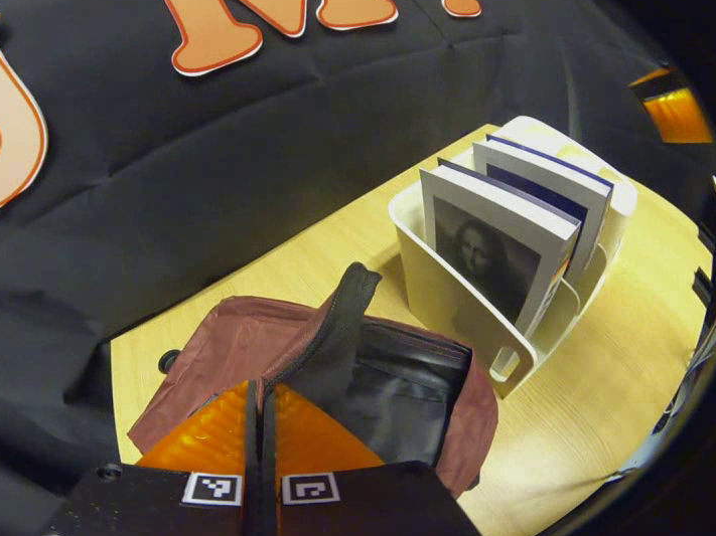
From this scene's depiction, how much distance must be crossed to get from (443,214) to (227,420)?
0.305m

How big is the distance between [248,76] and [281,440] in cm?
43.8

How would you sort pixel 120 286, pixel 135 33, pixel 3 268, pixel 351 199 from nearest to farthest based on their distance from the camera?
pixel 135 33 → pixel 3 268 → pixel 120 286 → pixel 351 199

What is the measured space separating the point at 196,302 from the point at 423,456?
49.1 centimetres

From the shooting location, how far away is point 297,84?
38.5cm

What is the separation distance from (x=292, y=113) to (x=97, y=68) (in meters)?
0.280

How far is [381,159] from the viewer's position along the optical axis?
23.44 inches

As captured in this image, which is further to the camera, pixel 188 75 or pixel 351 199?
pixel 351 199

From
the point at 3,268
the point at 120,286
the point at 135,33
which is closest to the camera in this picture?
the point at 135,33

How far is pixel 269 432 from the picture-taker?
9.3cm

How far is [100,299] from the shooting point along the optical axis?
1.356 feet

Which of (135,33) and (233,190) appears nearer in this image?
(135,33)

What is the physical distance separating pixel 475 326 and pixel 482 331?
12 millimetres

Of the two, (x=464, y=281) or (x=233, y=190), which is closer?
(x=464, y=281)

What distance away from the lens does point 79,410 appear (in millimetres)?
364

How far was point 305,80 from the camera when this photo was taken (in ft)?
1.269

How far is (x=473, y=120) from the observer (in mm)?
696

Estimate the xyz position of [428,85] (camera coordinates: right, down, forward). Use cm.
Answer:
(17.0, -38.6, 53.0)

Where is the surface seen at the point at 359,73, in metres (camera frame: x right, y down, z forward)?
(0.030, -0.341, 0.428)

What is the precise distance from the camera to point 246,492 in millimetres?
63

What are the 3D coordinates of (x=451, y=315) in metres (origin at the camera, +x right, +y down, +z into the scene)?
(0.116, 0.063, 0.375)

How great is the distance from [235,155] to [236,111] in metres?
0.076

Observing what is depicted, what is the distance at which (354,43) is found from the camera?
383mm
